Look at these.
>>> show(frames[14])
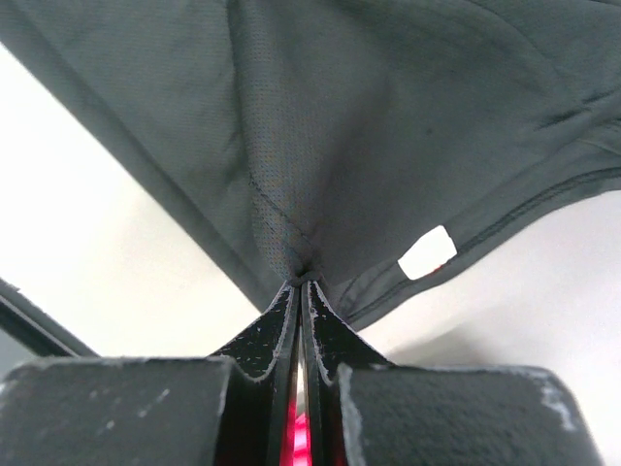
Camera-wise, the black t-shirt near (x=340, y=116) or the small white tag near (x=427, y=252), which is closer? The black t-shirt.
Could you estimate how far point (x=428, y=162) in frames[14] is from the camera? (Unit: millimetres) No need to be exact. Approximately 196 millimeters.
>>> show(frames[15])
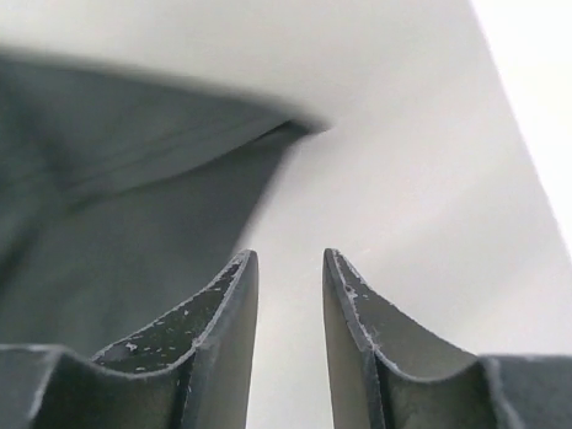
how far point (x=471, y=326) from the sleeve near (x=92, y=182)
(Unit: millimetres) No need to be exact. Approximately 244 millimeters.
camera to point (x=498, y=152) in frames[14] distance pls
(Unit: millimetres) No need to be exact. Approximately 190 millimeters.
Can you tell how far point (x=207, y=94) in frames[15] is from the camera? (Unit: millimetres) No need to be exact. Approximately 234 millimeters.
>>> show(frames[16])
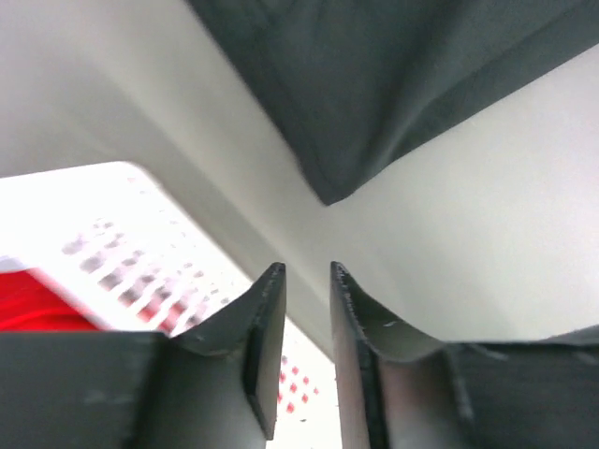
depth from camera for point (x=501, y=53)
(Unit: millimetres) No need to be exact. Approximately 151 millimeters.
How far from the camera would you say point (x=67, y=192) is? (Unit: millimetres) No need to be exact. Approximately 185 millimeters.
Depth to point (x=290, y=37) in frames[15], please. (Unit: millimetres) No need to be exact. Approximately 245 millimeters.
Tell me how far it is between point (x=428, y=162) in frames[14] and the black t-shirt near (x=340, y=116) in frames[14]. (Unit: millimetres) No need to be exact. Approximately 54 millimeters.
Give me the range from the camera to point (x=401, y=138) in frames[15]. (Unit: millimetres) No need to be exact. Approximately 275 millimeters.
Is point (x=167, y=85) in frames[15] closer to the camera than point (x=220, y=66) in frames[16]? No.
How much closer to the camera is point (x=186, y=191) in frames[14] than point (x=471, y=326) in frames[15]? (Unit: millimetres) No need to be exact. 94 millimeters.
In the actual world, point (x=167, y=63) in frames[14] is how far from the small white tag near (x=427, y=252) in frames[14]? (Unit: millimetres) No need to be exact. Approximately 169 millimeters.
